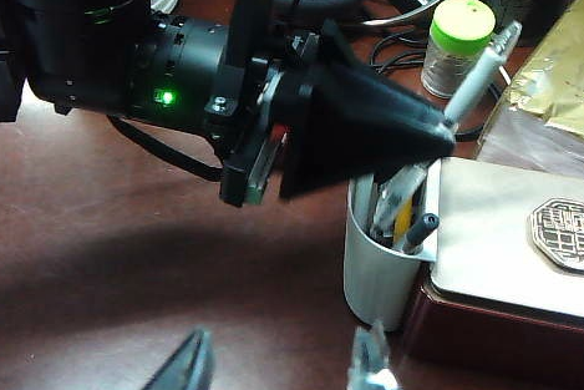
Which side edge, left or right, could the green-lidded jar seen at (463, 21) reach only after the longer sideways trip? Left.
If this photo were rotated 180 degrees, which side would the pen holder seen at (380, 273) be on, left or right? Left.
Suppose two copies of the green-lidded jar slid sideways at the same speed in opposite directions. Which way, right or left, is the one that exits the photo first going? Right.
